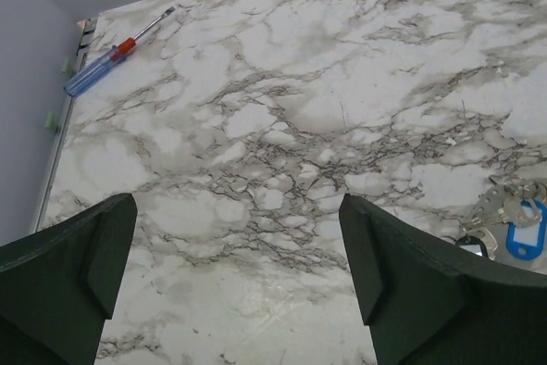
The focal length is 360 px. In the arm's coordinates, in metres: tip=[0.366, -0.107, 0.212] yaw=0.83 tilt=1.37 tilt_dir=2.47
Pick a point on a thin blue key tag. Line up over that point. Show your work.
Thin blue key tag: at (525, 243)
Going straight down, the gripper lands at: (312, 279)
Gap right in the picture: about 0.164 m
Gap up in the picture: about 0.017 m
Picture right, in the arm's axes = (cos(yaw), sin(yaw)) = (cos(0.83), sin(0.83)) = (0.675, 0.738)
Picture up, in the arm's axes = (-sin(yaw), cos(yaw)) = (-0.738, 0.675)
Move = gap right * picture right + gap up * picture up = 0.164 * (0.675, 0.738) + 0.017 * (-0.738, 0.675) = (0.098, 0.133) m
Goal = tip + move = (0.366, -0.107) + (0.098, 0.133) = (0.464, 0.026) m
Distance to move = sqrt(0.098^2 + 0.133^2) = 0.165 m
Lined up before the move (within 0.02 m)? 0.165 >= 0.02, so no
